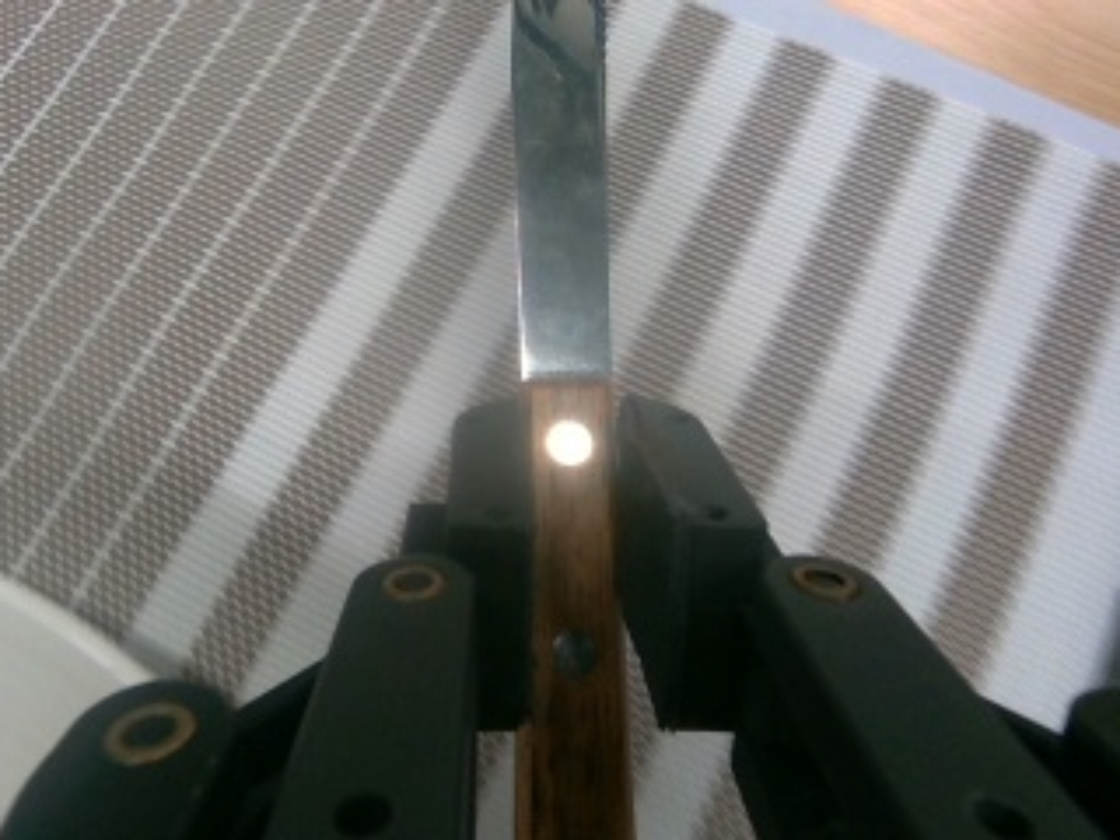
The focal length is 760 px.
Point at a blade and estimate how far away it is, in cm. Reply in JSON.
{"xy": [558, 271], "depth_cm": 9.5}
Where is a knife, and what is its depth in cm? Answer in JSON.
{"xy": [572, 778], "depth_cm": 8.4}
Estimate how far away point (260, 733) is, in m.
0.06
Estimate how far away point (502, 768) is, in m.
0.11
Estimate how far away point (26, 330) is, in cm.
14.8
